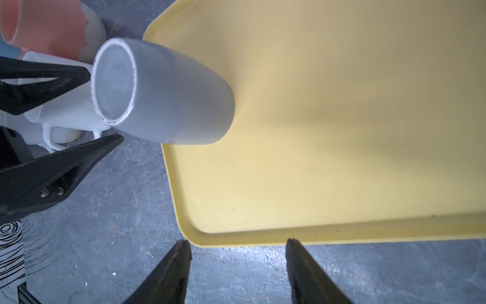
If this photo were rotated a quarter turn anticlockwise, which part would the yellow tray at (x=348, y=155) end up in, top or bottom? top
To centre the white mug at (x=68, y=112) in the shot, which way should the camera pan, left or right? left
